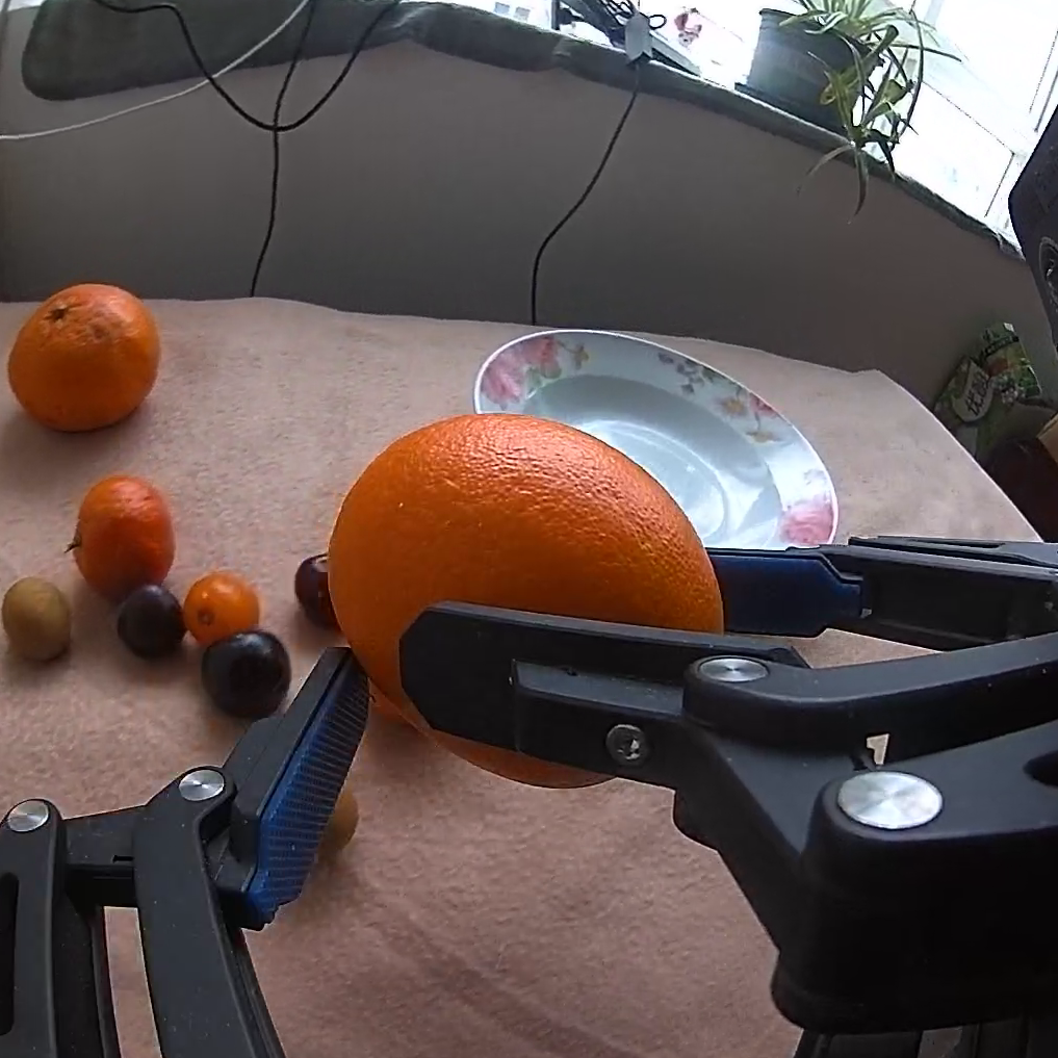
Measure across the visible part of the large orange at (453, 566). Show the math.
Real span ≈ 5.9 cm
Edge pixels: (334, 606), (669, 496)
Apparent span = sqrt((669 - 334)^2 + (606 - 496)^2) = 353 px
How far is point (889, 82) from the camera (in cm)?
40.1
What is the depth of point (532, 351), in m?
0.317
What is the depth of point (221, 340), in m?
0.301
